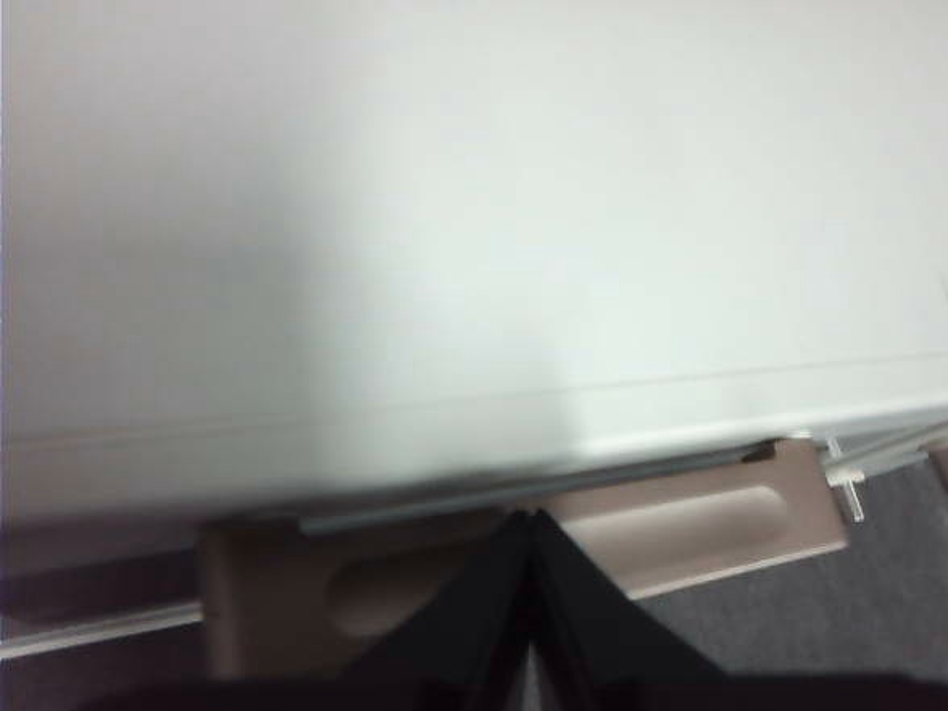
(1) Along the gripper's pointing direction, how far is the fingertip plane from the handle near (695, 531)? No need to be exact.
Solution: Around 3 cm.
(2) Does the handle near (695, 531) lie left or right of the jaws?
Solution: Right.
